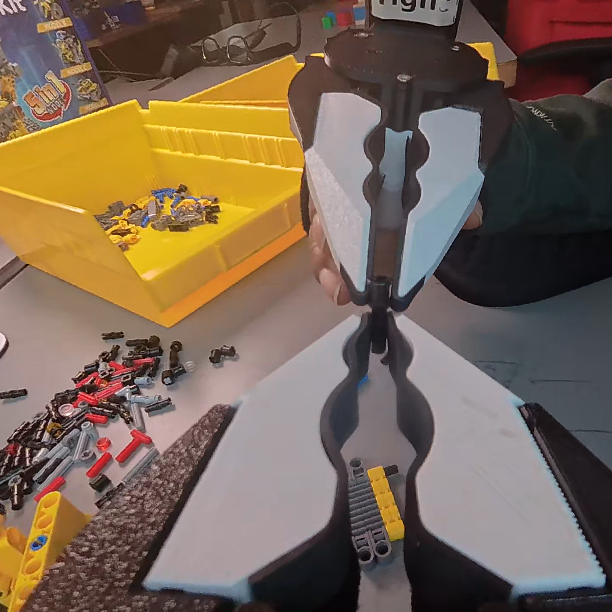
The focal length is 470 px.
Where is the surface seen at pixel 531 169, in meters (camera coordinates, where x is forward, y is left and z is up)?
(0.280, -0.141, 0.082)

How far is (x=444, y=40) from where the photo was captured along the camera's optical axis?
226 mm

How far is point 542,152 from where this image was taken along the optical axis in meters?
0.281

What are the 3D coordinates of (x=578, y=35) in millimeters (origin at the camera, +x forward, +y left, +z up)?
(933, -556, 537)

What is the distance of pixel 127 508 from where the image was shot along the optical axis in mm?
77

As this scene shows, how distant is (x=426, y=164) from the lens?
16.7 cm

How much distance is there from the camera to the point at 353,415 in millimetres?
108

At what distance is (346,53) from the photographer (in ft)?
0.714

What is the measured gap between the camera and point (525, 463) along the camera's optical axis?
7.4cm

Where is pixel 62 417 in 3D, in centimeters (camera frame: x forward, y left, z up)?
(32.4, 15.0, -7.5)

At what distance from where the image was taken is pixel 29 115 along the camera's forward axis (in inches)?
26.59

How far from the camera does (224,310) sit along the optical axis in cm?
39.7
